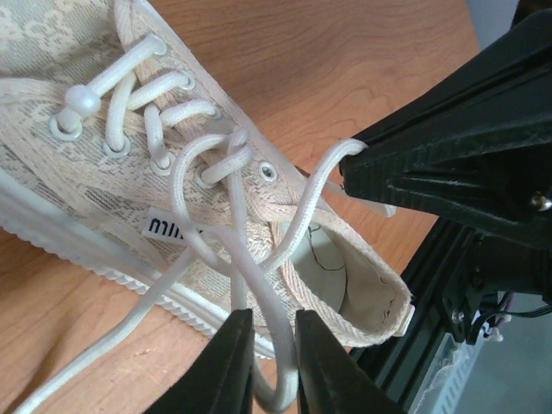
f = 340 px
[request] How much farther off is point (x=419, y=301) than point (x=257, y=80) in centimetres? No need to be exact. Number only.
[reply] 10
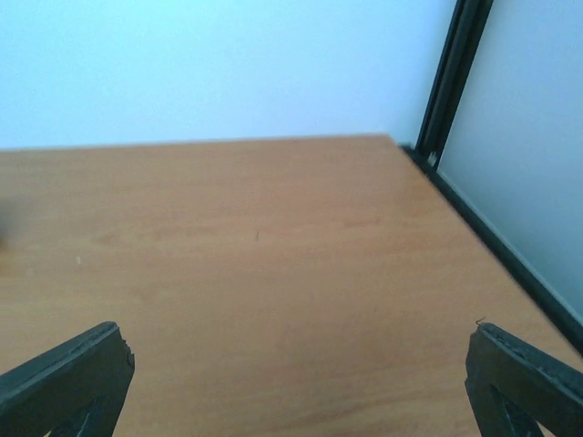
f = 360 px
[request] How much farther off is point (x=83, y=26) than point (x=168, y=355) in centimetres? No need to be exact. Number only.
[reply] 15
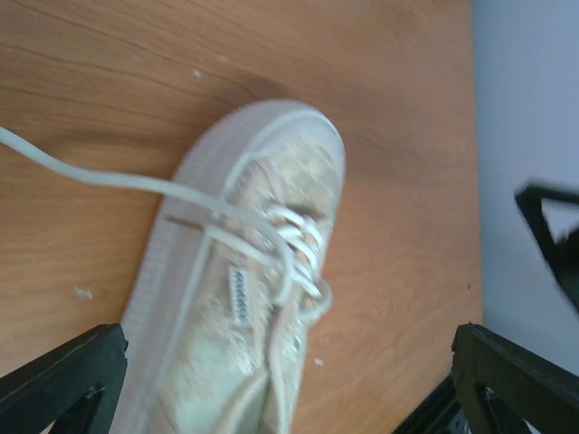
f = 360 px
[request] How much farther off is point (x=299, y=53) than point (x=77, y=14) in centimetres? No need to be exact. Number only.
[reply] 12
